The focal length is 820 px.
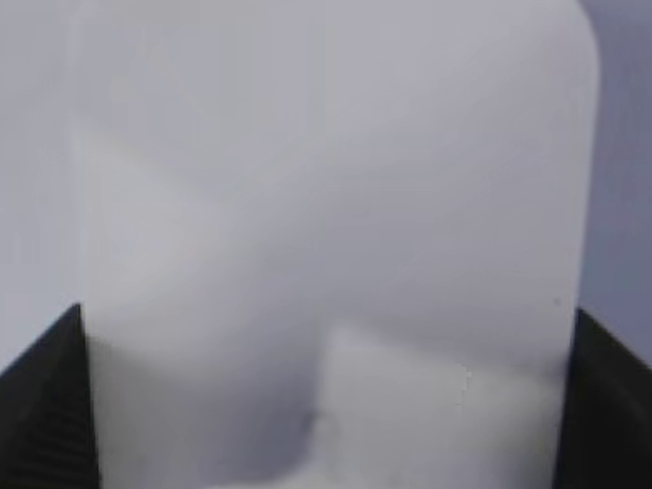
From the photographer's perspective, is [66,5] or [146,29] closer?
[146,29]

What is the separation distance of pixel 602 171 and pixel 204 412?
0.340 ft

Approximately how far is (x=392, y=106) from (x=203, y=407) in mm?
45

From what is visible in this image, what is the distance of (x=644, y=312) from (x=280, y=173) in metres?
0.113

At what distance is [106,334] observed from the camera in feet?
0.345

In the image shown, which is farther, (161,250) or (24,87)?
(24,87)

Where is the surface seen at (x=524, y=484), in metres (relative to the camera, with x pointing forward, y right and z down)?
(0.109, 0.026, 0.031)

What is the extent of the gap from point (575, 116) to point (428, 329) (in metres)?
0.031

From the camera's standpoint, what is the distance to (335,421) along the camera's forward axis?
0.350 feet

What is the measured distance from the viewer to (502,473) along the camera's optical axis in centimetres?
10.9

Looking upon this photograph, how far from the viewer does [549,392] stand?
4.14 inches

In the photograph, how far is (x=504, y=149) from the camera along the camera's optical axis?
9.6cm

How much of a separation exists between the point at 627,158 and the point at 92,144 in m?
0.115

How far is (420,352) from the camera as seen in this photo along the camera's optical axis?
0.104 meters

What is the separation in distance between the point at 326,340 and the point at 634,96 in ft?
0.318

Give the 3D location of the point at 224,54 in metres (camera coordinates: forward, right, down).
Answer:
(0.095, -0.012, -0.022)

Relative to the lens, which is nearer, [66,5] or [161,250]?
[161,250]

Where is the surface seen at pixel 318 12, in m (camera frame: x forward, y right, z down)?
(0.093, -0.001, -0.027)

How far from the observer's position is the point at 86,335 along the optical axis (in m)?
0.106

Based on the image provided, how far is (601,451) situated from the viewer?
9.4 cm

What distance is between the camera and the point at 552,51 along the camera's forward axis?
93 millimetres
